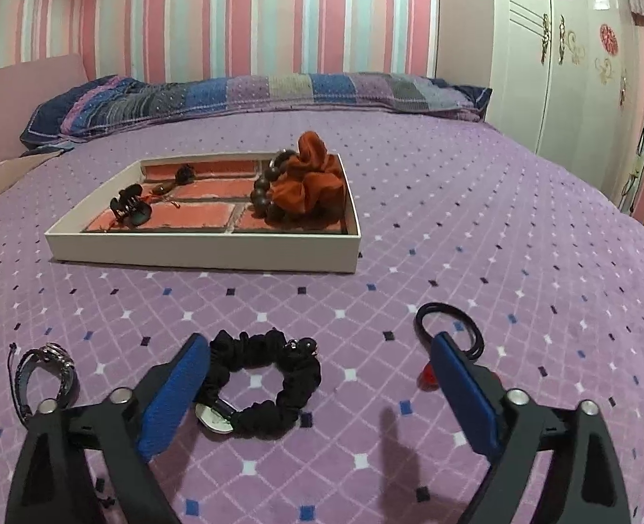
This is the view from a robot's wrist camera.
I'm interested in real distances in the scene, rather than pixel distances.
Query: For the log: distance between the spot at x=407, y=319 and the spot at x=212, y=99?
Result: 109.5 centimetres
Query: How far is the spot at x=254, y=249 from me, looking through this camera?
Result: 22.5 centimetres
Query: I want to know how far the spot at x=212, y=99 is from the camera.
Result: 93.4 centimetres
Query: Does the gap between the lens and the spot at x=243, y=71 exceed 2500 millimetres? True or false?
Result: false
